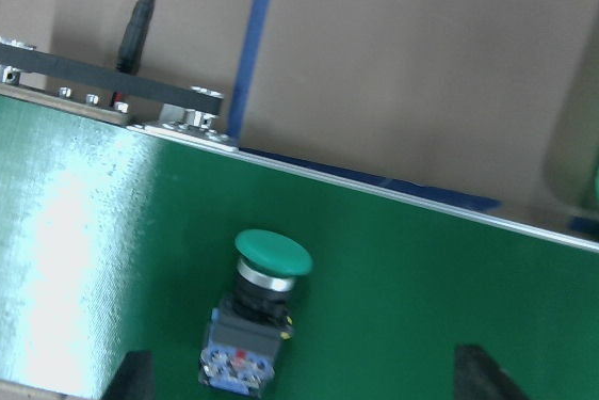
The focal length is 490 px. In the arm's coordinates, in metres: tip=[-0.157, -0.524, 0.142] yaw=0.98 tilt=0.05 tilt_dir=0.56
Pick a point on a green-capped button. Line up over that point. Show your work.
Green-capped button: at (275, 254)
Where the gripper would land: (279, 276)
Gap right in the picture ~ -0.002 m
Gap up in the picture ~ 0.010 m
Picture right, in the arm's axes = (cos(yaw), sin(yaw)) = (cos(0.98), sin(0.98)) = (0.557, 0.830)
Picture up, in the arm's axes = (-sin(yaw), cos(yaw)) = (-0.830, 0.557)
Move = gap right * picture right + gap up * picture up = -0.002 * (0.557, 0.830) + 0.010 * (-0.830, 0.557) = (-0.009, 0.004) m
Goal = tip + move = (-0.157, -0.524) + (-0.009, 0.004) = (-0.166, -0.520) m
Length of the move = sqrt((-0.009)**2 + 0.004**2) = 0.010 m
Lined up before moving (within 0.02 m)? 0.010 < 0.02, so yes
